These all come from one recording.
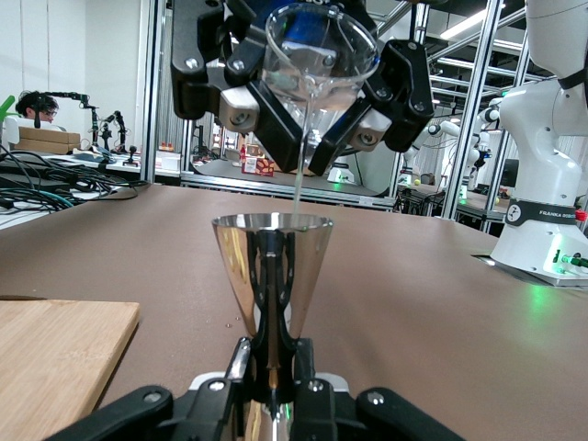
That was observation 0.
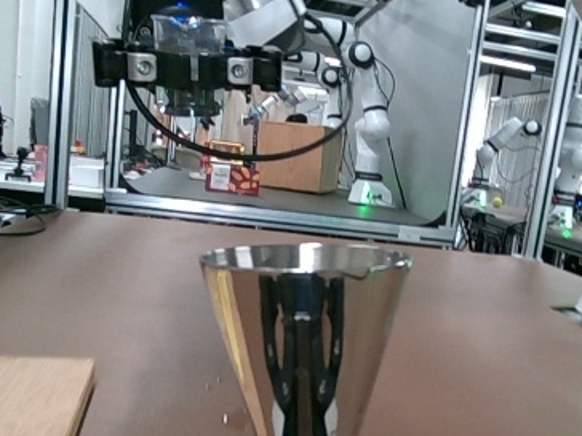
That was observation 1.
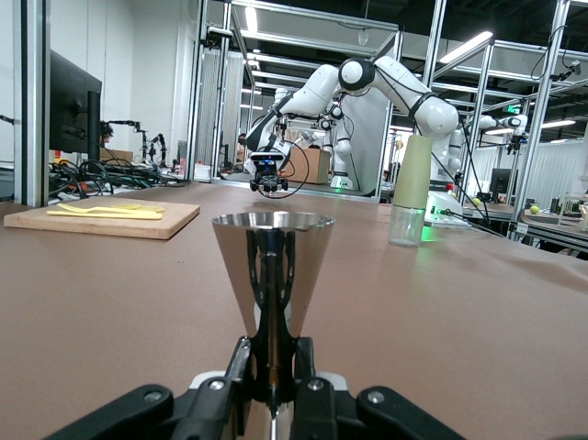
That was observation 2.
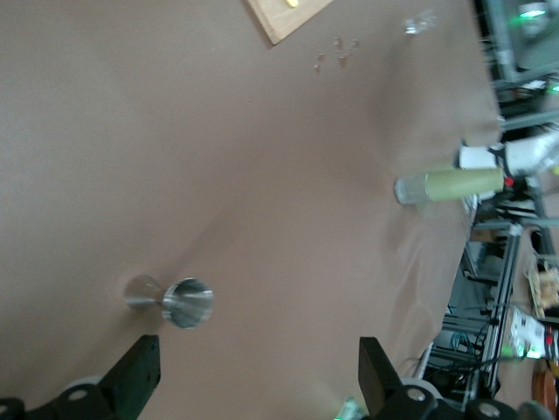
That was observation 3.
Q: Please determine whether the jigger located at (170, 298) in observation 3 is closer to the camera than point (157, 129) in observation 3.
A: yep
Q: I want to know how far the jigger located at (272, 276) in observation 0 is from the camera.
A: about 4.7 inches
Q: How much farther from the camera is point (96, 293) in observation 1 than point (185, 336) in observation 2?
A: 19.7 inches
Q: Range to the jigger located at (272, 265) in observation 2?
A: about 4.7 inches
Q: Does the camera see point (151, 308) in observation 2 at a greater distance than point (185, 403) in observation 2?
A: yep
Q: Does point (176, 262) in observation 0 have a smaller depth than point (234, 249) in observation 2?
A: nope
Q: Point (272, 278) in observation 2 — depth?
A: about 4.7 inches
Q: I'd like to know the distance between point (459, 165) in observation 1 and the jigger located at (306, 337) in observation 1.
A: about 85.1 inches
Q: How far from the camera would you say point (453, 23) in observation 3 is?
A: about 51.2 inches
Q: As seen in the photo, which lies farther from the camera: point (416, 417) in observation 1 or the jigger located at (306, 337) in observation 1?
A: point (416, 417) in observation 1
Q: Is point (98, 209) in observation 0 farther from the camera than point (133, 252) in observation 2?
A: yep
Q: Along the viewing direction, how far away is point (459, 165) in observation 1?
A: about 85.9 inches
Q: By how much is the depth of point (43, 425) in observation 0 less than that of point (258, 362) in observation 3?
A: 12.5 inches
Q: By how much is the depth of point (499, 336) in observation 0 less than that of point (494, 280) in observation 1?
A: 30.9 inches
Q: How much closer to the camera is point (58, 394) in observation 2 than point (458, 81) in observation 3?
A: 42.9 inches
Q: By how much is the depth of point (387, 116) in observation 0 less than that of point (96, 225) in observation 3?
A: 5.7 inches
